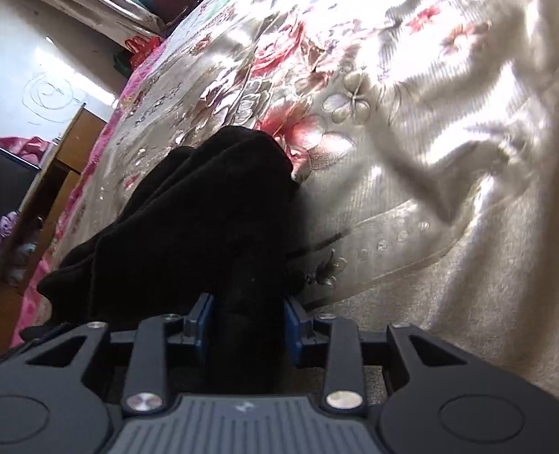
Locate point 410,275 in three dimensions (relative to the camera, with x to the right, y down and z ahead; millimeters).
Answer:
(49, 18, 119)

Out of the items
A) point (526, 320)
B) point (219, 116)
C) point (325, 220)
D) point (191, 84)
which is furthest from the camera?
point (191, 84)

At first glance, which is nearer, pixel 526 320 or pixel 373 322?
pixel 526 320

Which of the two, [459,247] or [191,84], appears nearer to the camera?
[459,247]

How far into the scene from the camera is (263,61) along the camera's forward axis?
328mm

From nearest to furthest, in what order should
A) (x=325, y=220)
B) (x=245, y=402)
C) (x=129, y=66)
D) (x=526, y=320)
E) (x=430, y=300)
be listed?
(x=245, y=402) < (x=526, y=320) < (x=430, y=300) < (x=325, y=220) < (x=129, y=66)

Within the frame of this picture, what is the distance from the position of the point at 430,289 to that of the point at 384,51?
161mm

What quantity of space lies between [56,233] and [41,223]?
598 mm

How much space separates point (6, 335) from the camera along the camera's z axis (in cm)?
97.8

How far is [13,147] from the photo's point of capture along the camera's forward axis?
144.8 cm

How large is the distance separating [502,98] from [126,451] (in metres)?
0.17

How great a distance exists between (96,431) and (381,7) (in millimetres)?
297

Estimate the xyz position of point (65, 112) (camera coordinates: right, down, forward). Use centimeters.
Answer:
(-139.6, -77.0, 182.5)

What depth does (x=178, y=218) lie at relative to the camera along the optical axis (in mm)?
166

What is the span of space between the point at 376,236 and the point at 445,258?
0.03 m

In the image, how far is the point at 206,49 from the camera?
54.6cm

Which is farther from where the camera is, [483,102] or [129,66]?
[129,66]

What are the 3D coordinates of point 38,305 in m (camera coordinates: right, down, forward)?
(-0.577, 0.195, 0.655)

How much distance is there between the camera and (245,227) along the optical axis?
153 millimetres

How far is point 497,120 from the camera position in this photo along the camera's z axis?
118 millimetres

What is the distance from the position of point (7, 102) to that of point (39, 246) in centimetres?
116.3

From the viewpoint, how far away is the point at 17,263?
1116mm

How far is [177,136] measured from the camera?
1.322ft
